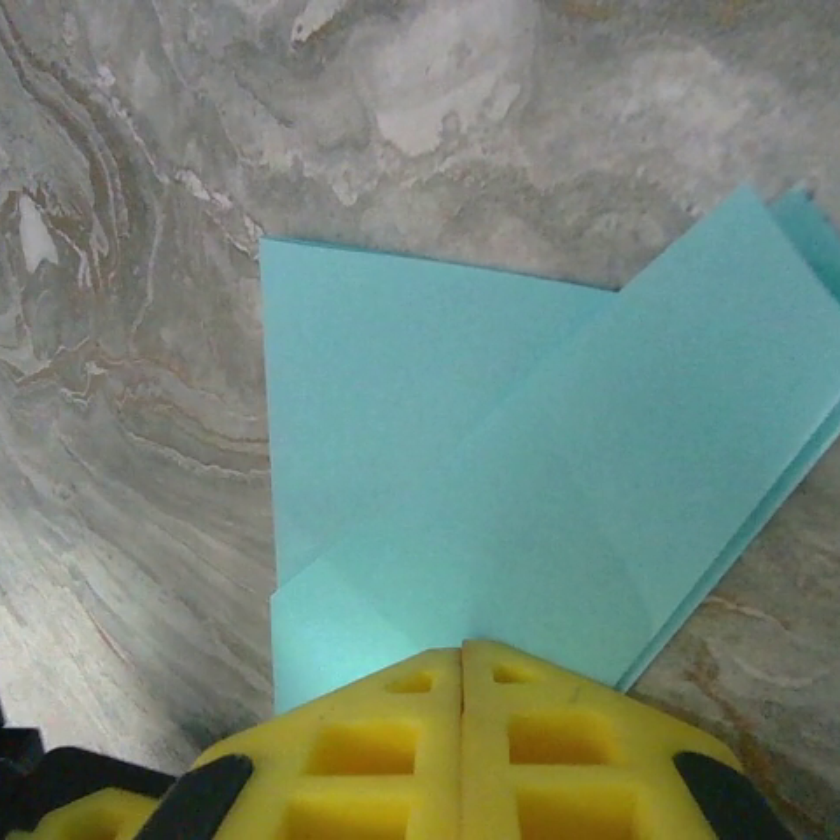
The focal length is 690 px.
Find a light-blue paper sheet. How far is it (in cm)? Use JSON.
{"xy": [525, 462], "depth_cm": 7.9}
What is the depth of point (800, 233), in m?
0.056
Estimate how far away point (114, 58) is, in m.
0.121
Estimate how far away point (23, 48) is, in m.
0.145
